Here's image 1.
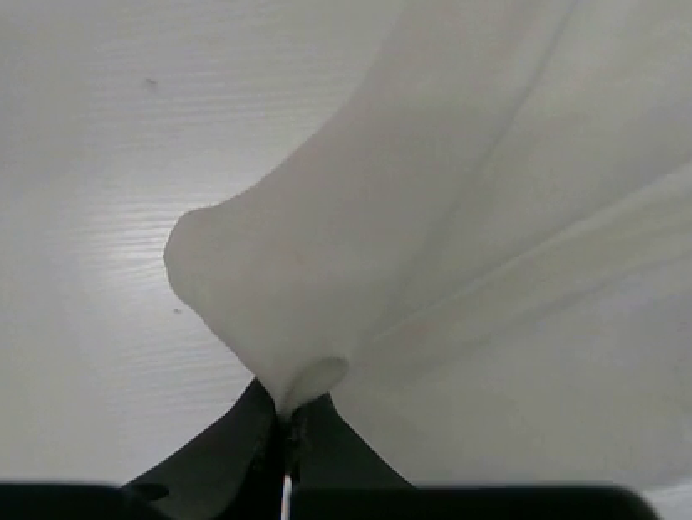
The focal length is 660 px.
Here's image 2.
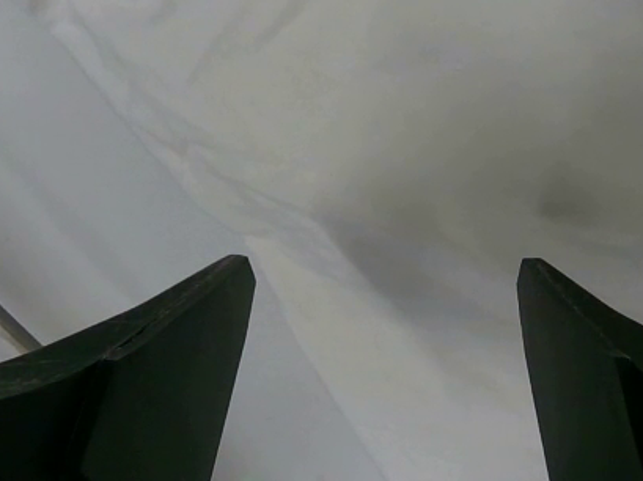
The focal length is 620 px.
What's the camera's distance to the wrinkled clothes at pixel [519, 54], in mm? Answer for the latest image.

It's about 140 mm away.

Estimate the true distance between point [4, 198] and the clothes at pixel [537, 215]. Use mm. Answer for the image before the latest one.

272 mm or so.

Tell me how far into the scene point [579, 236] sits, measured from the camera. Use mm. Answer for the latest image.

Around 163 mm.

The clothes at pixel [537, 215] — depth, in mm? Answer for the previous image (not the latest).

Somewhere near 320 mm.

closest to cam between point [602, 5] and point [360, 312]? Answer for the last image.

point [602, 5]

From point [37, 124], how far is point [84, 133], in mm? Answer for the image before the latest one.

Around 25 mm, point to point.

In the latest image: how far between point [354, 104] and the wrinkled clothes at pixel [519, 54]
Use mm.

50 mm

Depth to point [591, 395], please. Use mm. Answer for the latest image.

That's 88 mm.

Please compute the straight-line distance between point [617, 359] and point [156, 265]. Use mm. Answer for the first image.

Around 240 mm, point to point.

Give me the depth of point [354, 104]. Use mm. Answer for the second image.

Roughly 172 mm from the viewpoint.

